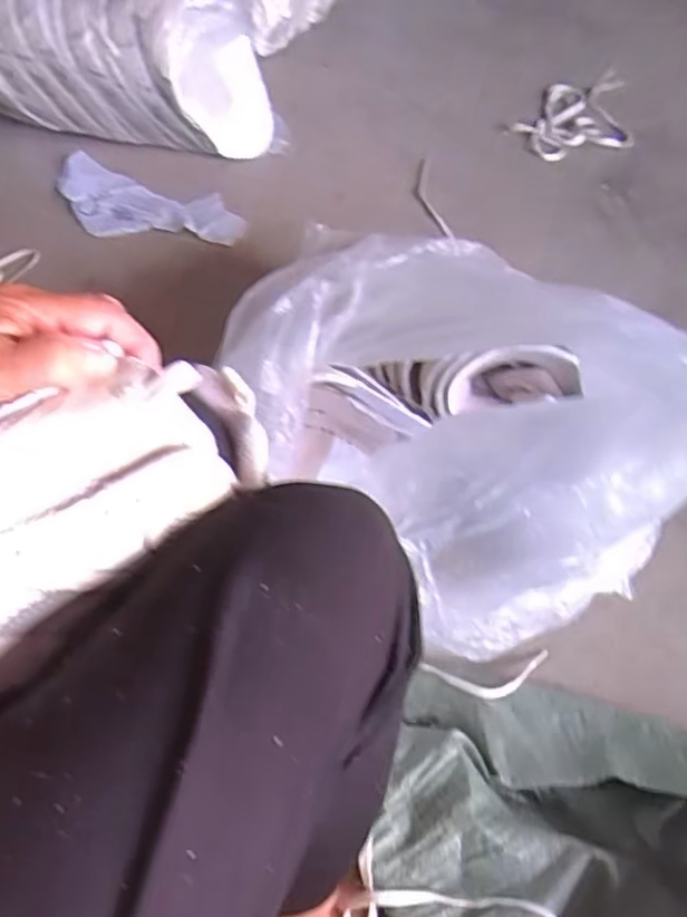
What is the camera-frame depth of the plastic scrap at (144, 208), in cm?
100.6
